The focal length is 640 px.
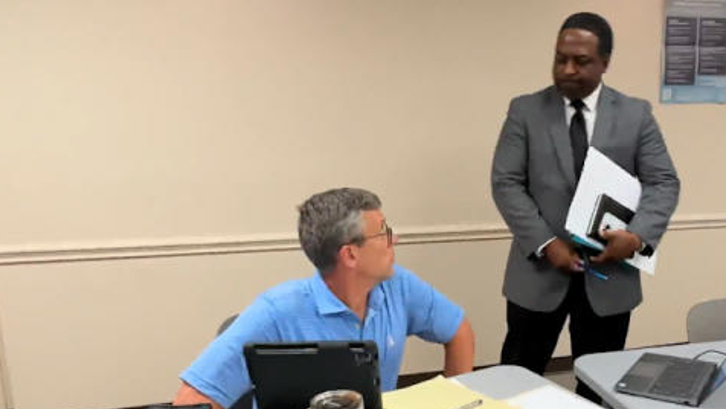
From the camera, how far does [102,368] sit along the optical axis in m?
3.08

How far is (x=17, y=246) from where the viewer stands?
298 cm

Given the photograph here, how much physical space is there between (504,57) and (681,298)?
1702 mm

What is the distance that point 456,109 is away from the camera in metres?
3.17

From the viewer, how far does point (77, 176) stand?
3.01m

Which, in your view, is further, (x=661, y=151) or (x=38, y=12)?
(x=38, y=12)

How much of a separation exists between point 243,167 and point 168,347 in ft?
2.93

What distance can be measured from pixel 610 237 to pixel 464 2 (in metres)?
1.59

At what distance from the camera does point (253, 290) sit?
315cm

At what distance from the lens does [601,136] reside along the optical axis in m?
2.11

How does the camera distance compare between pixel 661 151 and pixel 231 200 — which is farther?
pixel 231 200

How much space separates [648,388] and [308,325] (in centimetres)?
80

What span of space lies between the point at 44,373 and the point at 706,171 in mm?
3423

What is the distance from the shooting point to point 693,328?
1835 millimetres

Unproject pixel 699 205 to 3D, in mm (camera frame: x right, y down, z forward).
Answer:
(1903, -5, 3379)

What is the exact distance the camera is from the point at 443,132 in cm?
317

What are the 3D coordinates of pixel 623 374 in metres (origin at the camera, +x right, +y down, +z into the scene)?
(0.66, 0.43, 1.51)

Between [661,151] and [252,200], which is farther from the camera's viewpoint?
[252,200]

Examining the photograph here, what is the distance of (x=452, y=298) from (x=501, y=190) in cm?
115

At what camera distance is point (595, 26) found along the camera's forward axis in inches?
79.7

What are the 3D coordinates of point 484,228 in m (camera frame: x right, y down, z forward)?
(0.63, 0.12, 3.22)
